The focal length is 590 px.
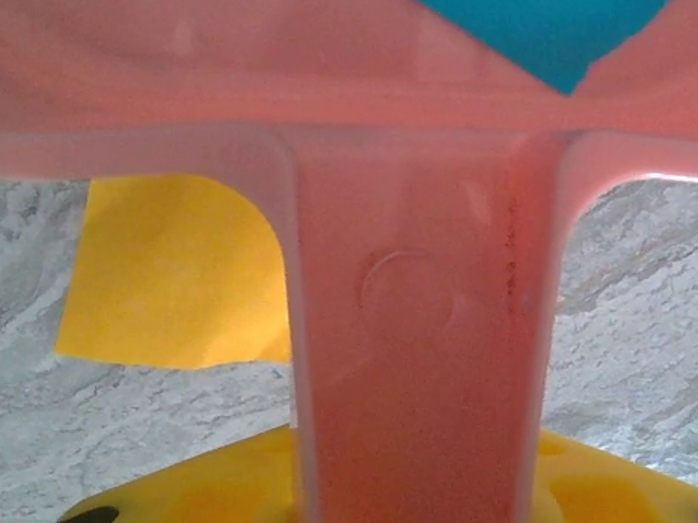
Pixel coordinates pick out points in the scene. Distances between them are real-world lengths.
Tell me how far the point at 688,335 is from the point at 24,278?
6.28 inches

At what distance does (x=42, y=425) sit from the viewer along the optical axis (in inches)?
5.68

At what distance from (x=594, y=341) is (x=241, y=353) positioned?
8.9cm

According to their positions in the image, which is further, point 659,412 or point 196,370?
point 659,412

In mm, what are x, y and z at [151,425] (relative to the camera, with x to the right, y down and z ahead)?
(-47, 39, 149)

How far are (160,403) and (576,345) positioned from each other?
104 mm

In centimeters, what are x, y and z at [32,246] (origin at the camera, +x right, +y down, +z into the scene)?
(-6.0, -0.3, 11.8)

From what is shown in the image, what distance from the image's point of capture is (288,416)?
15.2cm

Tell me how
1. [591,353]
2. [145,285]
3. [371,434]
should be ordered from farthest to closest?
[591,353] → [145,285] → [371,434]

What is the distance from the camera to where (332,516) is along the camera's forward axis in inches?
2.55

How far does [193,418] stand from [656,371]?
4.89 inches

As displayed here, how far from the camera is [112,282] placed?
0.403ft

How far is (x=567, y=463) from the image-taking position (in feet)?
0.228

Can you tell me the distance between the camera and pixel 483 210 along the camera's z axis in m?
0.054

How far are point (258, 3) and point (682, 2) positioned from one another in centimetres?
6.5

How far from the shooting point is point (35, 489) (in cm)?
15.6

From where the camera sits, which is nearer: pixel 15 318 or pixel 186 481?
pixel 186 481

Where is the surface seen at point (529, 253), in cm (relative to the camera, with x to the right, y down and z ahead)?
(1.7, -0.1, 5.4)

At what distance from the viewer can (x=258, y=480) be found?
0.234 ft

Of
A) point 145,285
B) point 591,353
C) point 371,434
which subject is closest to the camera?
point 371,434

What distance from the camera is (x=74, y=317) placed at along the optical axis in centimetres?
12.7

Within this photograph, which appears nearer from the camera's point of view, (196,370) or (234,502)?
(234,502)

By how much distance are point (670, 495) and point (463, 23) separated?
0.068m
